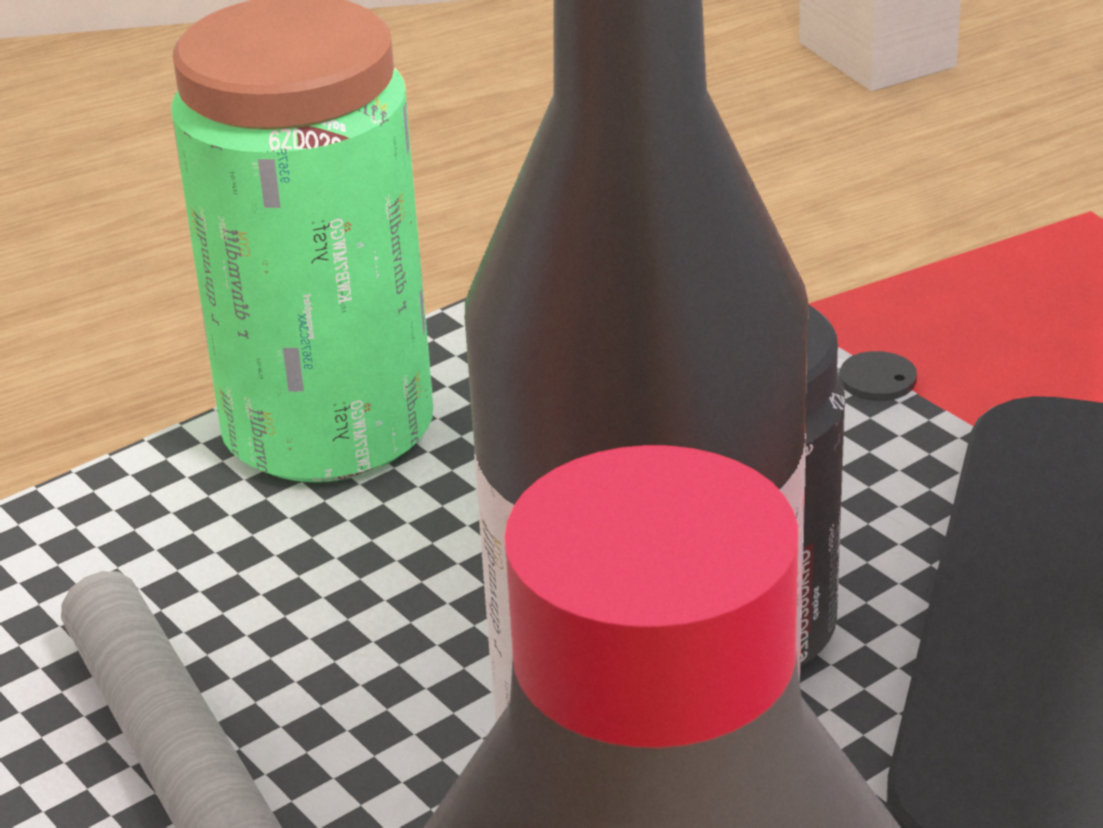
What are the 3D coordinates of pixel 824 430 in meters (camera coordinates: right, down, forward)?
(0.076, 0.004, 0.632)

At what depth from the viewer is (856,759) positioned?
0.649 meters

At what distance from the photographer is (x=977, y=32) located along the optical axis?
296.6 cm

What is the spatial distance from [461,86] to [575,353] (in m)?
2.464

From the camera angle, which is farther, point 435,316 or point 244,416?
point 435,316

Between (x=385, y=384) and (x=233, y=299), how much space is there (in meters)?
0.058

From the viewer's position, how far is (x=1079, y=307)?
839 mm

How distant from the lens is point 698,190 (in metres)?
0.468

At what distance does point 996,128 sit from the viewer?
274.9 cm

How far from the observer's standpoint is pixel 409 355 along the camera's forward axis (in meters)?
0.756

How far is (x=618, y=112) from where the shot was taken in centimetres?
46.0

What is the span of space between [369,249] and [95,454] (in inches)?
63.13

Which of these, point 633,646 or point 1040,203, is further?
point 1040,203

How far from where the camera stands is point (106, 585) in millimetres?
688

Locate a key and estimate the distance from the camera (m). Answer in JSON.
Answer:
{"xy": [877, 375], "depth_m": 0.802}

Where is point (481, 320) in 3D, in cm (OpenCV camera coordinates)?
(-1.5, -2.0, 49.2)

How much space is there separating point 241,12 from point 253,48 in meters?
0.027

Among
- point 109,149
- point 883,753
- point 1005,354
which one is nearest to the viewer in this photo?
point 883,753
